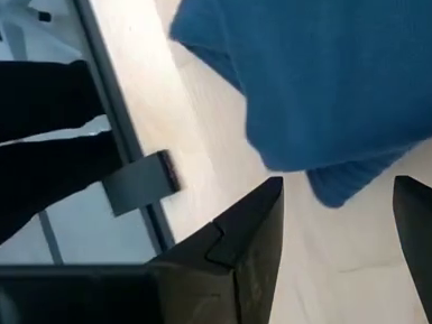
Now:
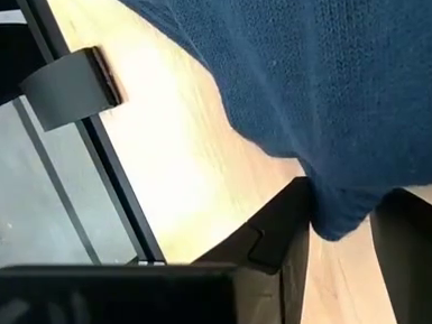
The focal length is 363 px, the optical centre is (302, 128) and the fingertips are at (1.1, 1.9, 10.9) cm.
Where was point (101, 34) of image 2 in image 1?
[170, 139]
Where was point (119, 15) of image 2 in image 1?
[185, 122]
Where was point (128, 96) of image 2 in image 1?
[185, 185]
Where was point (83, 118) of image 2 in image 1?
[147, 204]
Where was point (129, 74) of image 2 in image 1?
[188, 168]
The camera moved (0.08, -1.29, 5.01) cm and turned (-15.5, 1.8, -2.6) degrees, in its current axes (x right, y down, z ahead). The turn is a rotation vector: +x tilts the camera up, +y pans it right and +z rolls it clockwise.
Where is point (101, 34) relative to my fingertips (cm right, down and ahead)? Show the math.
Same point in image 1: (170, 139)
Lens distortion: small
Without the rotation = (170, 139) rotated by (15.5, -1.8, 2.6) degrees = (154, 32)
Parallax in x = 154 − 101 = 53 px
Pixels from centre = 154 − 302 = -148 px
Depth = (focal length × move right − pixels from centre × move ahead) / parallax = (363 × 0.08 − (-148) × 5.01) / 53 = (29.04 − (-741.48)) / 53 = 770.52 / 53 = 14.5 cm
Right of the camera = (x − centre x) × depth / focal length = (101 − 302) × 14.5 / 363 = -8.0 cm
Down from the camera = (y − centre y) × depth / focal length = (34 − 128) × 14.5 / 363 = -3.8 cm
From the fingertips = (right, down, depth) − fingertips = (-8.0, -3.8, 14.5) − (1.1, 1.9, 10.9) = (-9.1, -5.7, 3.6) cm
Between the fingers? no
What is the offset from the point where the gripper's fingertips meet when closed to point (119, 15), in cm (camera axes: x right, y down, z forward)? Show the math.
Same point in image 1: (185, 122)
Lens distortion: small
Without the rotation = (185, 122) rotated by (15.5, -1.8, 2.6) degrees = (169, 14)
Parallax in x = 169 − 119 = 50 px
Pixels from centre = 169 − 302 = -133 px
Depth = (focal length × move right − pixels from centre × move ahead) / parallax = (363 × 0.08 − (-133) × 5.01) / 50 = (29.04 − (-666.33)) / 50 = 695.37 / 50 = 13.9 cm
Right of the camera = (x − centre x) × depth / focal length = (119 − 302) × 13.9 / 363 = -7.0 cm
Down from the camera = (y − centre y) × depth / focal length = (15 − 128) × 13.9 / 363 = -4.3 cm
From the fingertips = (right, down, depth) − fingertips = (-7.0, -4.3, 13.9) − (1.1, 1.9, 10.9) = (-8.1, -6.2, 3.0) cm
Between the fingers? no
